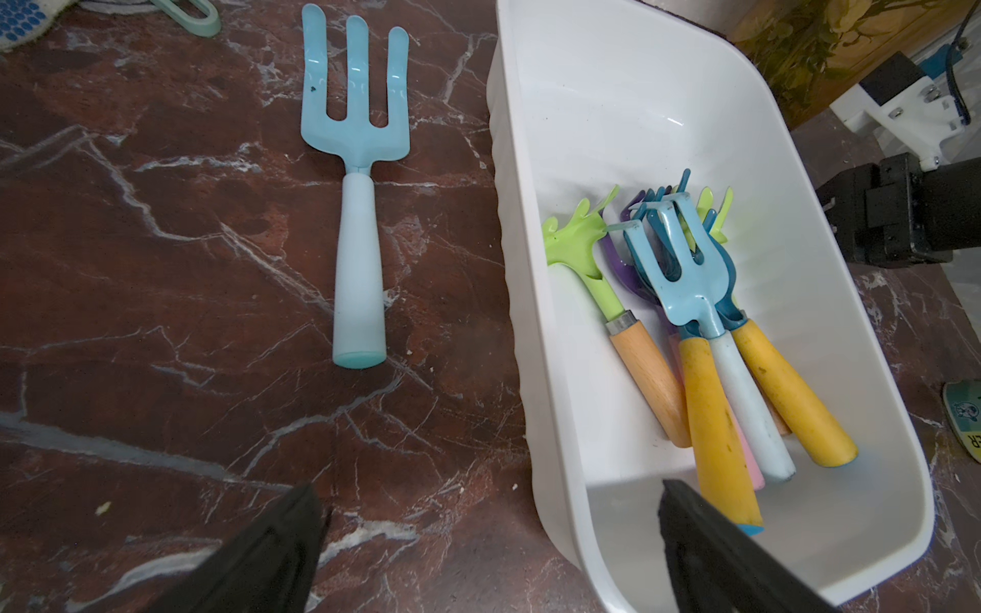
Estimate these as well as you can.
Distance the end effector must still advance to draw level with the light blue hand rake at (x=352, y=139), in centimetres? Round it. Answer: Something like 17 centimetres.
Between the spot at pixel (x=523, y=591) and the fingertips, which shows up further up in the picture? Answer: In the picture, the fingertips appear further up.
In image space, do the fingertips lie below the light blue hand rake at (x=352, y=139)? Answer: Yes.
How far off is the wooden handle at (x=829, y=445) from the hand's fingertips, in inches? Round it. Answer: It's 10 inches.
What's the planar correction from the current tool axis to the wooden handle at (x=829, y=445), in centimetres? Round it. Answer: Go 22 centimetres right and 9 centimetres down.
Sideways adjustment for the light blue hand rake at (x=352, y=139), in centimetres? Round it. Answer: 8 centimetres left or so.
